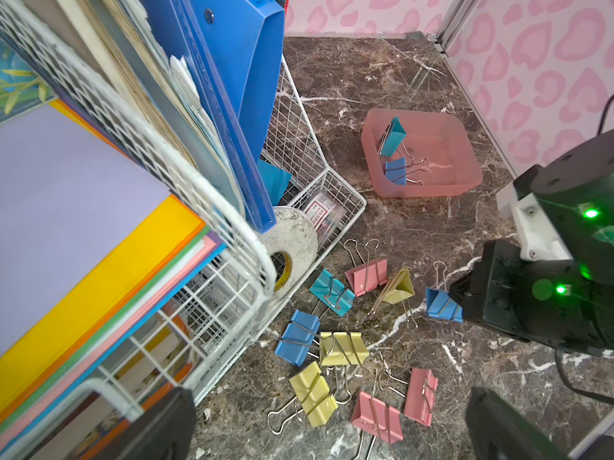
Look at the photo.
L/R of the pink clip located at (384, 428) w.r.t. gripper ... right
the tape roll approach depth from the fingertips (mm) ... 198
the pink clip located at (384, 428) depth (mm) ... 300
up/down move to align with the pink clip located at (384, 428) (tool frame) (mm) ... down by 212
